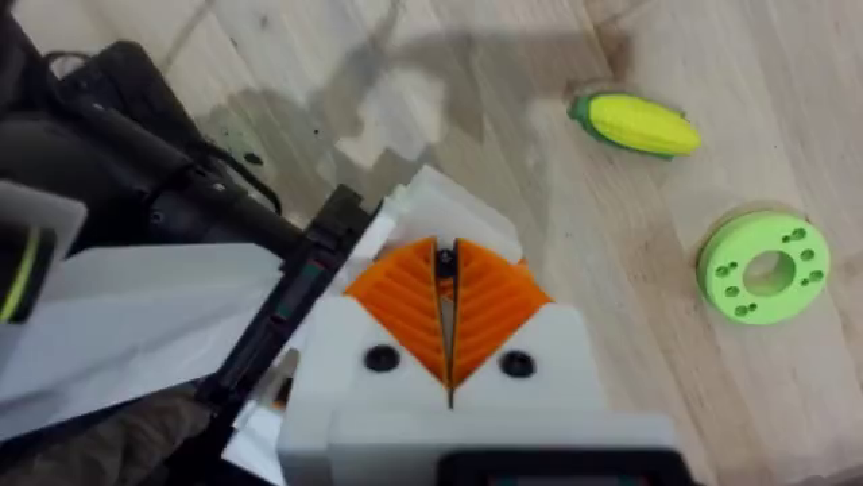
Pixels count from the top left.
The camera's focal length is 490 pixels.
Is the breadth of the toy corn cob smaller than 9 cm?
Yes
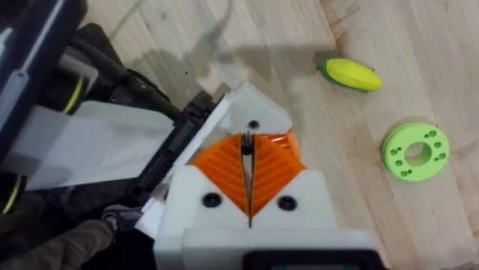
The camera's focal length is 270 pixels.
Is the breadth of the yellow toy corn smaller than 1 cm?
No
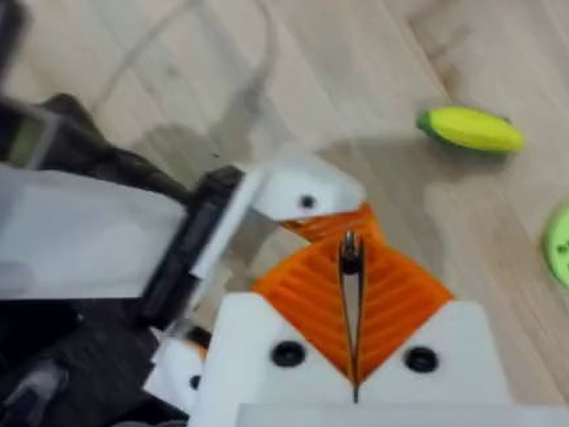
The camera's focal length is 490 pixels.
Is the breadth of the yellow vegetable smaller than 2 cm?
No
